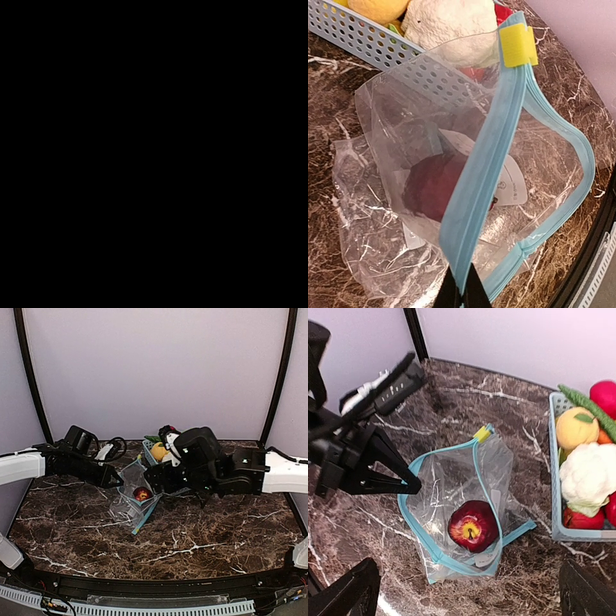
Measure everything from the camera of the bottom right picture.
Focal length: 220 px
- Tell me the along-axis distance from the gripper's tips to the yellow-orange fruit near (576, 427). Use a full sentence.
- Ignoring sideways offset, the yellow-orange fruit near (576, 427) is ahead of the fingertips along the gripper's pointing direction by 0.245 metres.
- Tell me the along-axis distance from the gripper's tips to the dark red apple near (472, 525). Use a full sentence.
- Ignoring sideways offset, the dark red apple near (472, 525) is ahead of the fingertips along the gripper's pointing direction by 0.121 metres.
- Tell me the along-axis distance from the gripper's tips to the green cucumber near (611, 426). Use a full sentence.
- Ignoring sideways offset, the green cucumber near (611, 426) is ahead of the fingertips along the gripper's pointing direction by 0.242 metres.
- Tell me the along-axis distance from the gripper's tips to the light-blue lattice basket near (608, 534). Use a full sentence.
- Ignoring sideways offset, the light-blue lattice basket near (608, 534) is ahead of the fingertips along the gripper's pointing direction by 0.121 metres.
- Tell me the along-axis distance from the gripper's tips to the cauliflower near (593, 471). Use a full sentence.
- Ignoring sideways offset, the cauliflower near (593, 471) is ahead of the fingertips along the gripper's pointing direction by 0.159 metres.
